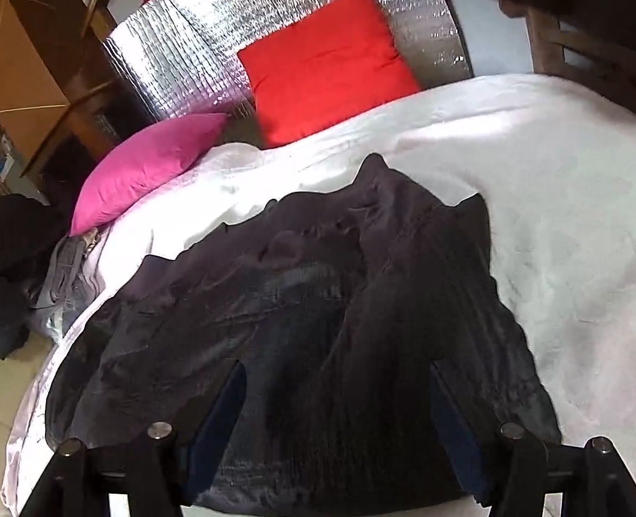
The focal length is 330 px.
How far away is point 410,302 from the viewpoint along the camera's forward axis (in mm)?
181

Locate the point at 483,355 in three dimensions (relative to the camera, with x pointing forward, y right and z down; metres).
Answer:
(0.145, 0.081, 0.047)

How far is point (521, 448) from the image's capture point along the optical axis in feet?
0.195

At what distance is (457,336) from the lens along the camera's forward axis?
0.514 ft

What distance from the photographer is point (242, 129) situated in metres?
0.946

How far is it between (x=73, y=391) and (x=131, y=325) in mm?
135

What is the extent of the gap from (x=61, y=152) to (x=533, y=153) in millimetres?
1249

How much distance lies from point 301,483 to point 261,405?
0.168ft

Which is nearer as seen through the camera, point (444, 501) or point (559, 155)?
point (444, 501)

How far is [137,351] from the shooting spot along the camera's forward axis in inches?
10.58

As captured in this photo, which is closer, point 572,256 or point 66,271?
point 572,256

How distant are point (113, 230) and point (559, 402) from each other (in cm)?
87.4

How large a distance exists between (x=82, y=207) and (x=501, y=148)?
2.835 feet

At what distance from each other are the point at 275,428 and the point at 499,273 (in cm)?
19.3

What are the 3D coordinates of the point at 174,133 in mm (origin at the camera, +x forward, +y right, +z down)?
(673, -328, -287)

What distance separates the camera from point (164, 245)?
0.643 metres

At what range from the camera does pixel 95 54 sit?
829mm

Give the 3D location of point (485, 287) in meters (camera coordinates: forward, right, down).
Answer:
(0.167, 0.092, 0.015)

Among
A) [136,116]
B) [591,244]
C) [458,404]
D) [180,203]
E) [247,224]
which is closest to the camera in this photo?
[458,404]

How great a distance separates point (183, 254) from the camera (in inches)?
17.36

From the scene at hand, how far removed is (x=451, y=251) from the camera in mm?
192

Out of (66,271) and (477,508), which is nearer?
(477,508)

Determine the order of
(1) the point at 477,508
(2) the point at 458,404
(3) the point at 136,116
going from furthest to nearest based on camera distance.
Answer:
1. (3) the point at 136,116
2. (1) the point at 477,508
3. (2) the point at 458,404
